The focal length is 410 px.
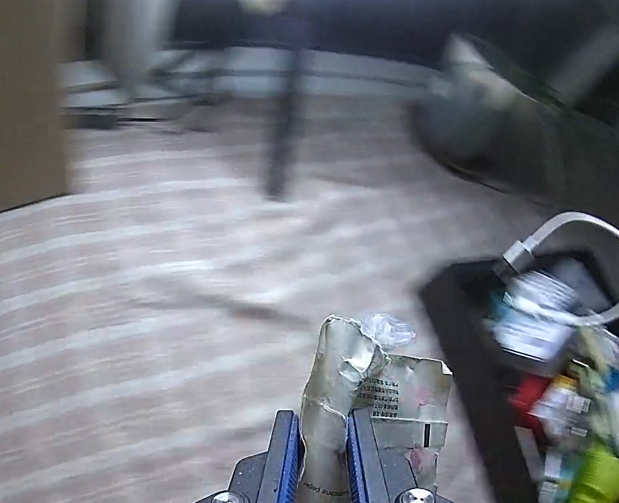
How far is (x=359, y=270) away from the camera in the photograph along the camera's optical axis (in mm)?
351

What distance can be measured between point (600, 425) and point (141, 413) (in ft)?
1.26

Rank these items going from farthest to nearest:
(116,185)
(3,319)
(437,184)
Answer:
(437,184)
(116,185)
(3,319)

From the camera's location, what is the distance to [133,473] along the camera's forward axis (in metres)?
0.21

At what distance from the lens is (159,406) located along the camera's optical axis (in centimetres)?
23.7

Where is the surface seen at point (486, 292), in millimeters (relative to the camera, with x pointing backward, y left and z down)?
(-379, -177, 37)

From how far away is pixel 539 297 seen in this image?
35.6 centimetres

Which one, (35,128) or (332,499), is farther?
(35,128)

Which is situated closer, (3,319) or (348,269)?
(3,319)

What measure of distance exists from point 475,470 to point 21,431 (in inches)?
13.39

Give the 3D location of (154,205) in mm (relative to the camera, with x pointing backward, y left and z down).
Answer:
(-316, 126, -40)

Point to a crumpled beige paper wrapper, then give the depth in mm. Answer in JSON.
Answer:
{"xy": [330, 435], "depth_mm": 109}

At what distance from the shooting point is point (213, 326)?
0.916ft

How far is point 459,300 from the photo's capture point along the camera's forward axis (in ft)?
1.03

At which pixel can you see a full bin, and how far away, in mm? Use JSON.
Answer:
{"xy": [470, 344], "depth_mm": 301}

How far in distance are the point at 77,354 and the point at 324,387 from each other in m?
0.20

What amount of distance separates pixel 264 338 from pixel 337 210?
150mm

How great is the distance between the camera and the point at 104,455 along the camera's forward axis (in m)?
0.21

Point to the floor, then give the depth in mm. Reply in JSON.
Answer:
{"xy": [131, 364], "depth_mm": 245}

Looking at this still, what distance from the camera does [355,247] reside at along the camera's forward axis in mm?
365
